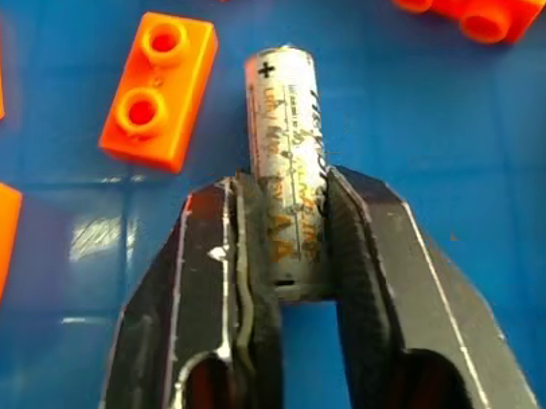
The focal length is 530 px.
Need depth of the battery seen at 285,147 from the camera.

4 inches.

